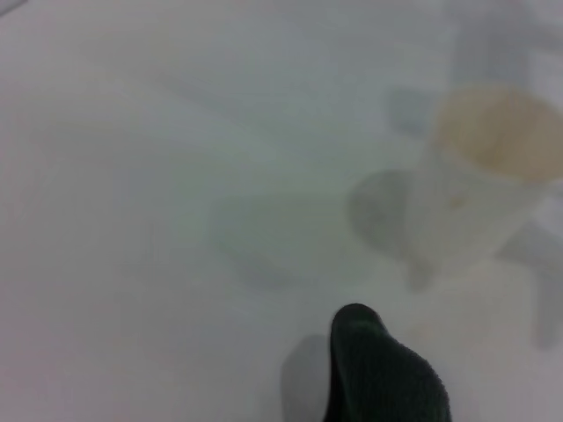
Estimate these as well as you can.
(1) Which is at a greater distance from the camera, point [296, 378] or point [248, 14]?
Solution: point [248, 14]
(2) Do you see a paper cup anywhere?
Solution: Yes.
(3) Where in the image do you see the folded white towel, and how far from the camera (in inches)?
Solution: Not visible.
